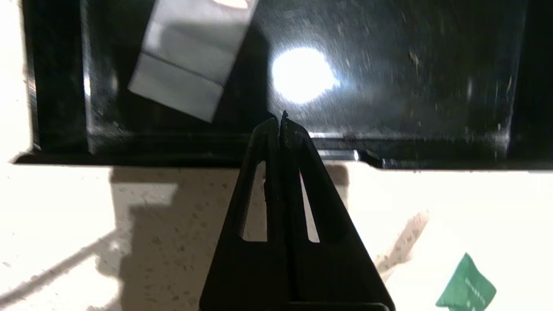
How far is it from pixel <330, 104> over to pixel <502, 271>, in centimetres?
12.6 cm

How far is it from pixel <445, 124> over to pixel <14, 101>, in centimetres?
20.6 cm

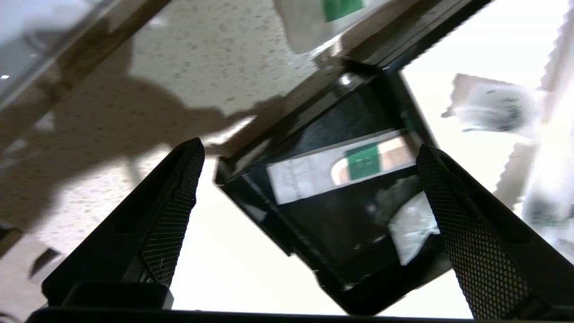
How far is it from pixel <559, 281> over to pixel <386, 211>, in centimetres?
21.0 cm

How far is it from pixel <275, 50> over to pixel <221, 225>, in centimetres?
15.5 cm

